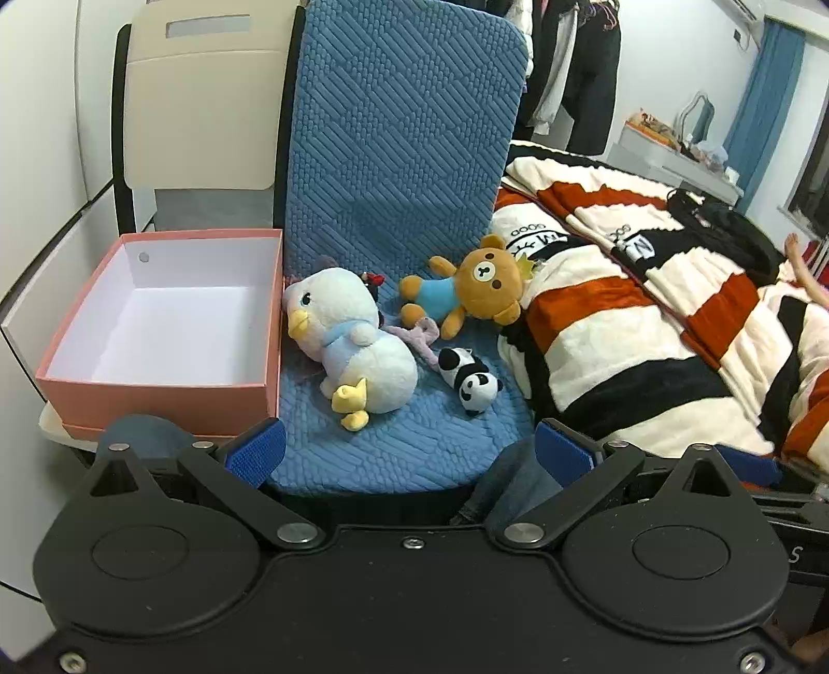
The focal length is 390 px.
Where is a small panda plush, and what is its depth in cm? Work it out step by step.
Position in the image: (465, 370)
Edges: (451, 347), (489, 406)
Size in the image = √((489 − 451)² + (406 − 347)²) = 70 px
Physical size ≈ 9.9 cm
Distance from the camera = focal length × physical size ÷ size in the image = 390 × 9.9 ÷ 70 = 55.2 cm
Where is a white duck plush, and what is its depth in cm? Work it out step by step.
Position in the image: (332, 310)
Edges: (310, 276), (389, 411)
Size in the image = √((389 − 310)² + (411 − 276)²) = 156 px
Physical size ≈ 21.2 cm
Distance from the camera = focal length × physical size ÷ size in the image = 390 × 21.2 ÷ 156 = 53.0 cm
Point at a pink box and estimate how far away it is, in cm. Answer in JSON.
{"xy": [174, 328], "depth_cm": 55.1}
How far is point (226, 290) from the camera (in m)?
0.64
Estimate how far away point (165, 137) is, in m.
0.50
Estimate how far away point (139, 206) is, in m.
0.83
